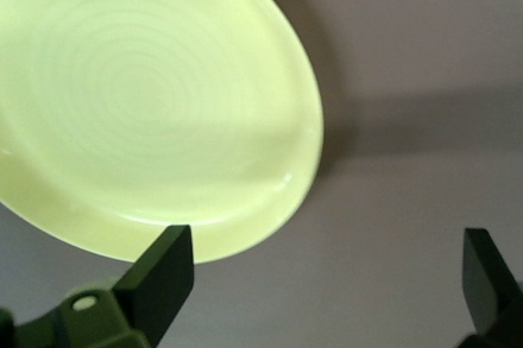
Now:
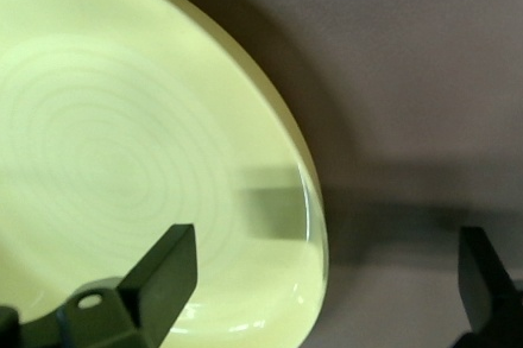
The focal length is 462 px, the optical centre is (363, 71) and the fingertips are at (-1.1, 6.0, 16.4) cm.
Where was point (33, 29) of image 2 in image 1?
out of view
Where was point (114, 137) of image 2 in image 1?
[149, 64]
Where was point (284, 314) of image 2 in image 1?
[270, 204]
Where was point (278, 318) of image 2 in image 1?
[264, 209]
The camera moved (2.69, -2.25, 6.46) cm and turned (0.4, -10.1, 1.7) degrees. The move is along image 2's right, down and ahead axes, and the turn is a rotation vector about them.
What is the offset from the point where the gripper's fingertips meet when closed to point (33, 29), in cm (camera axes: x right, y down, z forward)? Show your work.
Same point in image 1: out of view, so can't triangulate
Estimated depth: about 14.8 cm
Right of the camera = (x - centre x) * depth / focal length = (33 - 363) * 14.8 / 462 = -10.6 cm
Down from the camera = (y - centre y) * depth / focal length = (29 - 71) * 14.8 / 462 = -1.3 cm
Offset = (right, down, depth) - fingertips = (-10.6, -1.3, 14.8) - (-1.1, 6.0, 16.4) = (-9.5, -7.3, -1.6) cm
Between the fingers? no
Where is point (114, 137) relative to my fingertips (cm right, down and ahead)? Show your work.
Same point in image 1: (149, 64)
Lens distortion: small
Corrected for the turn = (149, 64) rotated by (-0.4, 10.1, -1.7) degrees = (241, 72)
Shift in x = 241 - 114 = 127 px
Pixels from centre = 241 - 363 = -122 px
Depth = (focal length * move right - pixels from centre * move ahead) / shift = (462 * 2.69 - (-122) * 6.46) / 127 = (1242.78 - (-788.12)) / 127 = 2030.9 / 127 = 16.0 cm
Right of the camera = (x - centre x) * depth / focal length = (114 - 363) * 16.0 / 462 = -8.6 cm
Down from the camera = (y - centre y) * depth / focal length = (137 - 71) * 16.0 / 462 = 2.3 cm
Offset = (right, down, depth) - fingertips = (-8.6, 2.3, 16.0) - (-1.1, 6.0, 16.4) = (-7.5, -3.7, -0.4) cm
Between the fingers? no
